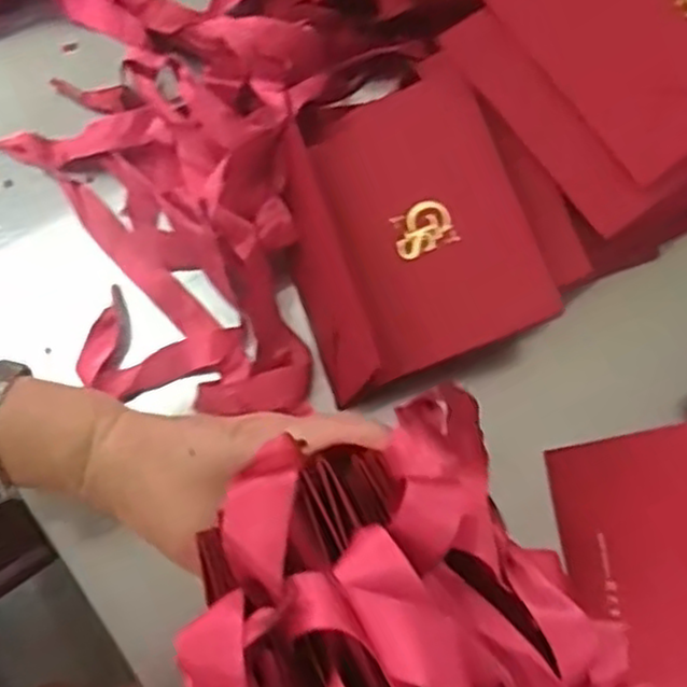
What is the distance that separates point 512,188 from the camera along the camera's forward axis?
409 mm

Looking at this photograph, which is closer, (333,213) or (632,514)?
(632,514)

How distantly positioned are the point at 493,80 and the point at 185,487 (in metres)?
0.26

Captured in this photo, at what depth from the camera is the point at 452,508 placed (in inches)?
9.55

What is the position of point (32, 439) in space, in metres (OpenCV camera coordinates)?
(-0.127, 0.040, 0.325)

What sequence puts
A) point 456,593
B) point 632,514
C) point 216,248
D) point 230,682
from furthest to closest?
point 216,248 > point 632,514 > point 456,593 > point 230,682

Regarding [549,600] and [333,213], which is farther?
[333,213]

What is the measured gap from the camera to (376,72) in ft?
1.59

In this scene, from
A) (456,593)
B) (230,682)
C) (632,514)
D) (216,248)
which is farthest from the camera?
(216,248)

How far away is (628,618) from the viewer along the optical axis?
1.260 feet

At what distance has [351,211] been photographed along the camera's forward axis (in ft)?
1.40

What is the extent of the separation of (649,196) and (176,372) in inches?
10.52

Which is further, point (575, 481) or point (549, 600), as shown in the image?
point (575, 481)

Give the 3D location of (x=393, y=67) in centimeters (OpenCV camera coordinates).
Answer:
(3.2, -17.3, 48.9)

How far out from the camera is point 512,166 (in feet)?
1.34

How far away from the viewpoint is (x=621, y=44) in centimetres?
40.1

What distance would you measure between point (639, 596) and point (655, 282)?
0.721 feet

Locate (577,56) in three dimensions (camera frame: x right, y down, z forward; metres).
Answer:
(0.122, -0.150, 0.403)

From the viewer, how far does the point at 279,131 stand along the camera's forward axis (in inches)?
16.67

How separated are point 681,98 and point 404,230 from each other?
155mm

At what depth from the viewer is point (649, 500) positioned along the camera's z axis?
1.276 feet

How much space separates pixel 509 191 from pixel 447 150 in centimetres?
4.1

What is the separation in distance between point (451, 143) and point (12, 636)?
43.13 inches
